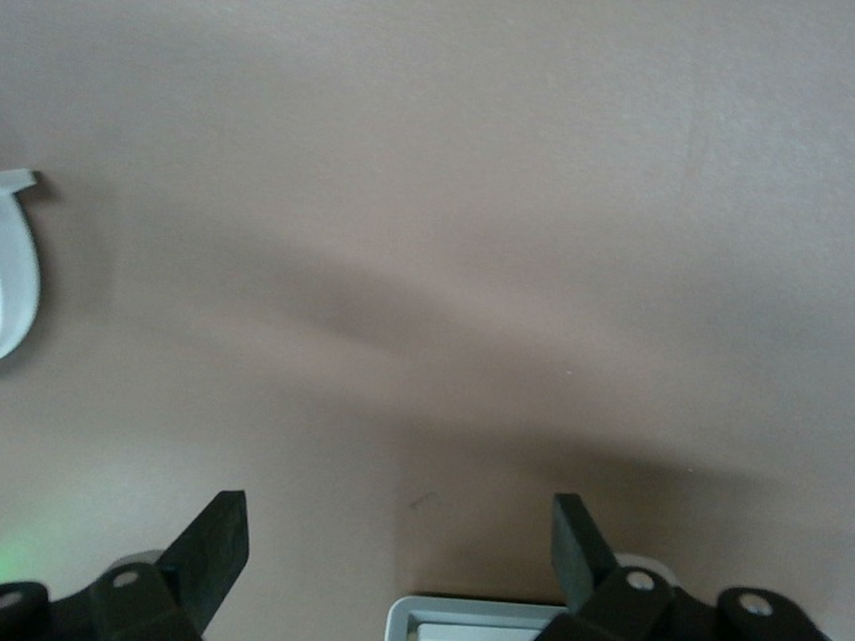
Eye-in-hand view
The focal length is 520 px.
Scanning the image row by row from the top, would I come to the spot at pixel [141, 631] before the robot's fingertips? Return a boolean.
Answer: False
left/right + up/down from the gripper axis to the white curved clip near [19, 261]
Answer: Left 7.7 inches; up 3.4 inches
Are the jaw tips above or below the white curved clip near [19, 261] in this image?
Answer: Below
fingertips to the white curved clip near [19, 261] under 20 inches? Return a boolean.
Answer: True
